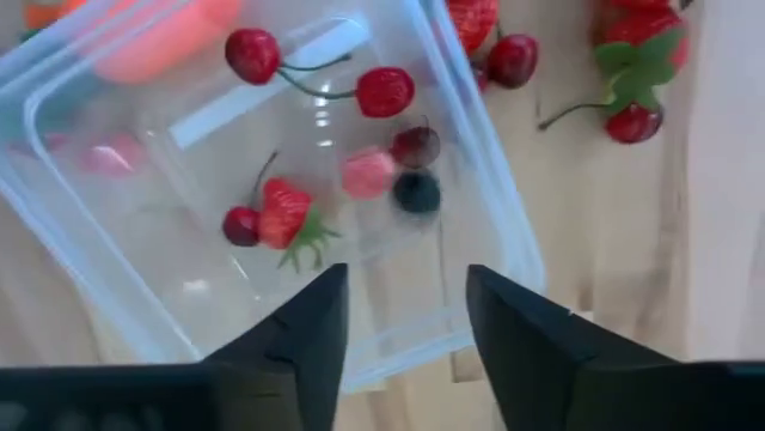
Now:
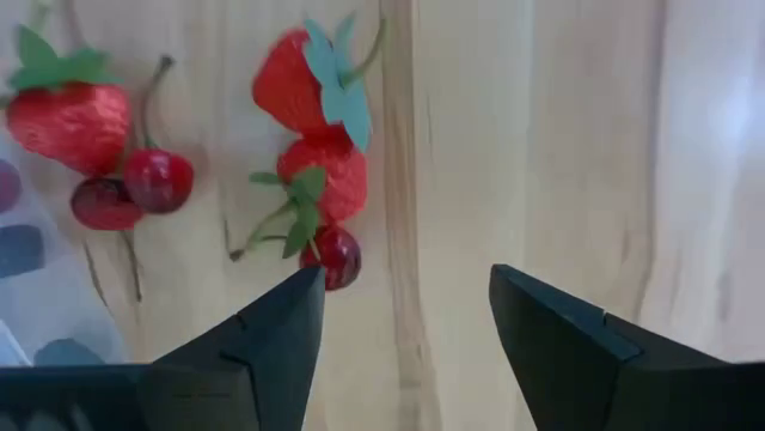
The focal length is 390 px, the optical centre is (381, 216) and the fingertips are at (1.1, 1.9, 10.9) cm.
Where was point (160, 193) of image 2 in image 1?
[520, 70]
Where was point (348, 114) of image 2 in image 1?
out of view
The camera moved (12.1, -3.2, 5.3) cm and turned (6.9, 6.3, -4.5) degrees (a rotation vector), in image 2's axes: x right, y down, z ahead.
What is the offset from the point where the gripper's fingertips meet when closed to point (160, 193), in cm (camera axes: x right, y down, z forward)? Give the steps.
In image 1: (520, 70)
Lens distortion: small
Without the rotation = (520, 70) rotated by (-6.9, -6.3, 4.5) degrees = (478, 134)
Parallax in x = 478 - 160 = 318 px
Pixels from centre = 478 - 381 = 97 px
Depth = (focal length · move right - pixels from centre · move ahead) / parallax = (390 · 12.1 - 97 · 5.3) / 318 = (4719 - 514.1) / 318 = 4204.9 / 318 = 13.2 cm
Right of the camera = (x - centre x) · depth / focal length = (160 - 381) · 13.2 / 390 = -7.5 cm
Down from the camera = (y - centre y) · depth / focal length = (193 - 216) · 13.2 / 390 = -0.8 cm
From the fingertips = (right, down, depth) - fingertips = (-7.5, -0.8, 13.2) - (1.1, 1.9, 10.9) = (-8.6, -2.7, 2.3) cm
Between the fingers? no
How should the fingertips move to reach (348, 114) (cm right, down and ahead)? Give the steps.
In image 1: out of view, so can't triangulate
Depth ≈ 12.6 cm
Right of the camera = (x - centre x) · depth / focal length = (348 - 381) · 12.6 / 390 = -1.1 cm
Down from the camera = (y - centre y) · depth / focal length = (114 - 216) · 12.6 / 390 = -3.3 cm
From the fingertips = (right, down, depth) - fingertips = (-1.1, -3.3, 12.6) - (1.1, 1.9, 10.9) = (-2.2, -5.2, 1.7) cm
Between the fingers? no
